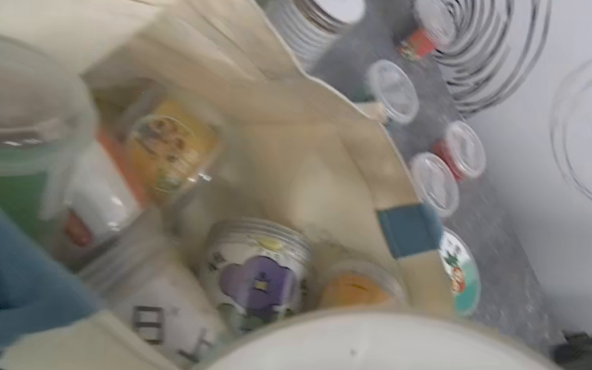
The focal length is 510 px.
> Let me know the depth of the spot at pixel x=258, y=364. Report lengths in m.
0.068
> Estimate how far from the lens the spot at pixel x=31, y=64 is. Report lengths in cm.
23.7
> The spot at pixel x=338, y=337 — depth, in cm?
6.9
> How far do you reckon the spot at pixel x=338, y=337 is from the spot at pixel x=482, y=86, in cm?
78.2
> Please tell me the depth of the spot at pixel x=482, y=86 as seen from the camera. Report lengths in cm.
77.9
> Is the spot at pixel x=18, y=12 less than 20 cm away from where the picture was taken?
nope
